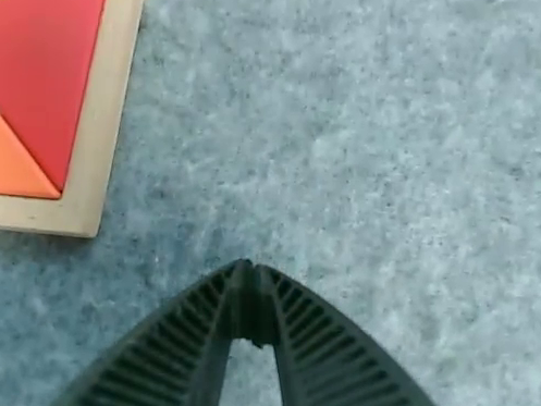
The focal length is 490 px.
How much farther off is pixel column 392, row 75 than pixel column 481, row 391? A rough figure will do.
1 inch
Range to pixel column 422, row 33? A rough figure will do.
7 inches
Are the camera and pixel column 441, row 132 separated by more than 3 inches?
Yes
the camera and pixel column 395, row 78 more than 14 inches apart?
No
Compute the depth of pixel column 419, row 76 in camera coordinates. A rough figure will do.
6 inches
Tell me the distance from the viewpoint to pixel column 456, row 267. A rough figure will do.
6 inches
